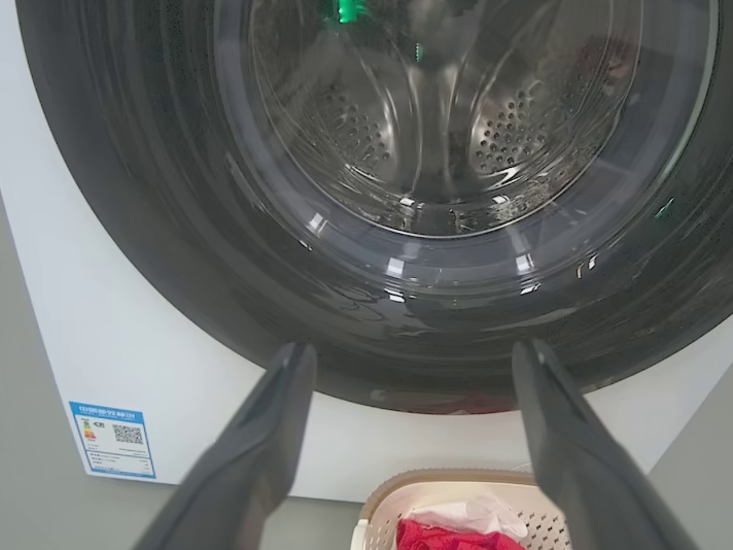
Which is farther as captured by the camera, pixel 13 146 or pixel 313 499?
pixel 313 499

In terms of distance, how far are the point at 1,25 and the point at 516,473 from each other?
50.2 centimetres

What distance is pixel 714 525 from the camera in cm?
62.4

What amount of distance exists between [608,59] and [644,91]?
0.107ft

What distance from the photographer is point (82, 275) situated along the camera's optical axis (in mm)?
379

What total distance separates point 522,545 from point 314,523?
0.22 meters

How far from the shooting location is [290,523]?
530 mm

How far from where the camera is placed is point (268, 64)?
337 millimetres

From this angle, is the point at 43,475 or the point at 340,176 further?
the point at 43,475

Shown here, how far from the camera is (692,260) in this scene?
345 millimetres

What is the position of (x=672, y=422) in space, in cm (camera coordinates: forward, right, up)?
(42.1, 27.8, -13.4)

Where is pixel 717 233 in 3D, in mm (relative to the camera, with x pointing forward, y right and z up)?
(332, 248, 30)

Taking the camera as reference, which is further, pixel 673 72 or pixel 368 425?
pixel 368 425

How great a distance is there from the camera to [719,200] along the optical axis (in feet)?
1.07

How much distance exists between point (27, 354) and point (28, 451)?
0.15m

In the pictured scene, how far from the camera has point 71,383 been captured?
0.44 meters

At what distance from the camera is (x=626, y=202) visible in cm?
35.7

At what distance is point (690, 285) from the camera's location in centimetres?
34.6

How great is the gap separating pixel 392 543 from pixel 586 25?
470 mm

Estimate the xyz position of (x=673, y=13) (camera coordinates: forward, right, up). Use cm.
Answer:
(29.7, 18.9, 16.1)

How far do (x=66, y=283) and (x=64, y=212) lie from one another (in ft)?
0.20
